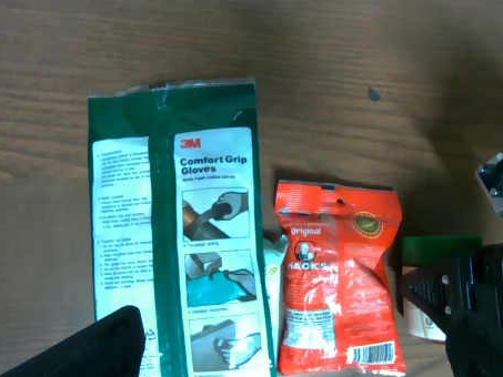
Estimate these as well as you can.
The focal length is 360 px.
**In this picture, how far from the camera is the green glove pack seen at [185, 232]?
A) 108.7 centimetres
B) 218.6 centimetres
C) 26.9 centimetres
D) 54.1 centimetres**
C)

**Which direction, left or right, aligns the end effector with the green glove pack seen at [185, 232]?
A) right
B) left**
B)

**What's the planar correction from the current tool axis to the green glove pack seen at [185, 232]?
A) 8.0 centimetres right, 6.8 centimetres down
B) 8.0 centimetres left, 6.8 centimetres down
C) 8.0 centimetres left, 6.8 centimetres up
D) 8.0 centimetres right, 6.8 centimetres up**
B)

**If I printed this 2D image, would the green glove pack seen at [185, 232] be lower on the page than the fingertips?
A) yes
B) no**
B)

